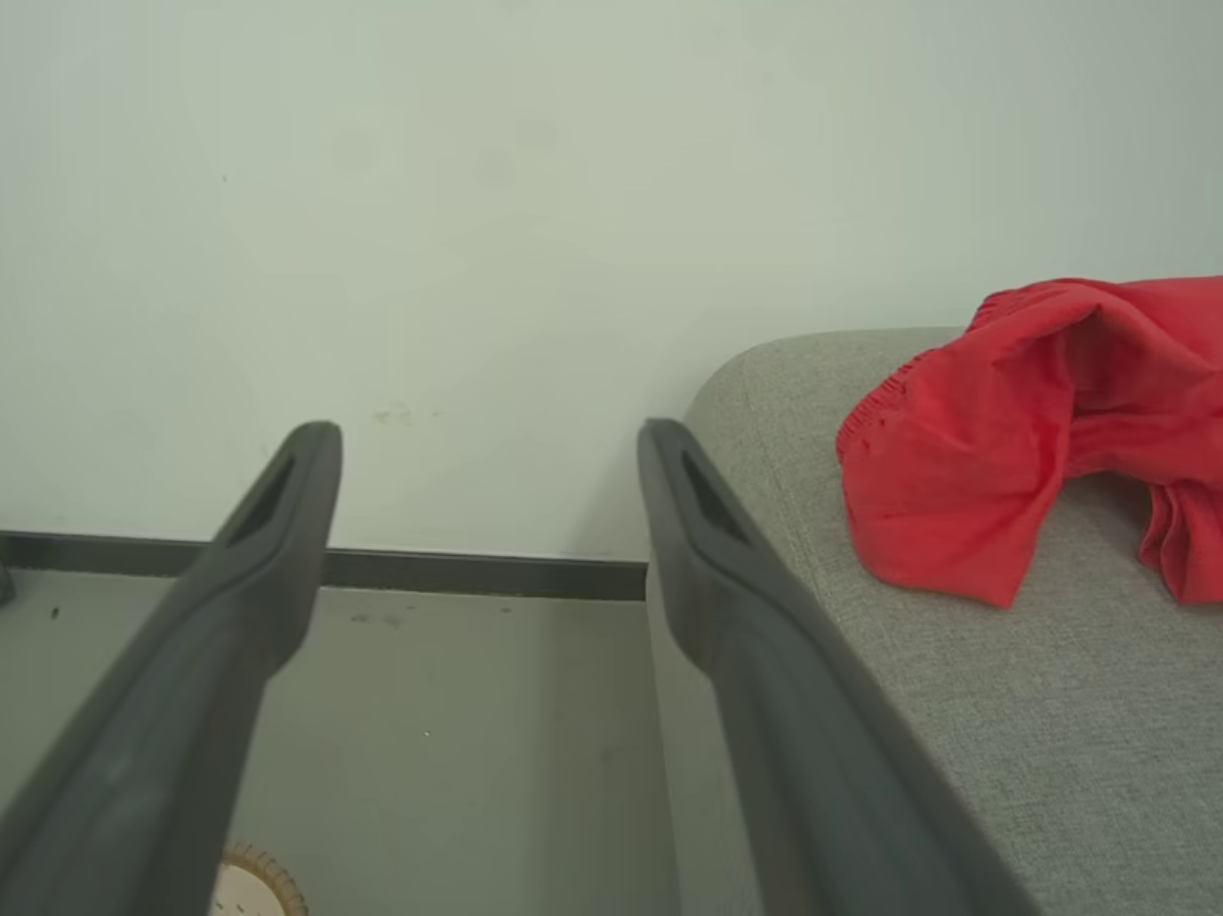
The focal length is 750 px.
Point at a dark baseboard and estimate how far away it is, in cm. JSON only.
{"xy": [431, 573], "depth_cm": 75.0}
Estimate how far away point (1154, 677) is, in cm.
24.9
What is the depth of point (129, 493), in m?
0.742
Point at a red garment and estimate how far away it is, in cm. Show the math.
Pixel: (1099, 377)
Opposite edges: (1156, 570), (1175, 279)
Span in pixels = √((1175 - 1156)² + (570 - 279)²) = 292 px
True span ≈ 11.7 cm
Depth = focal length · true span / span in pixels = 750 · 11.7 / 292 = 30.1 cm
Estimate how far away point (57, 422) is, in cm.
70.3
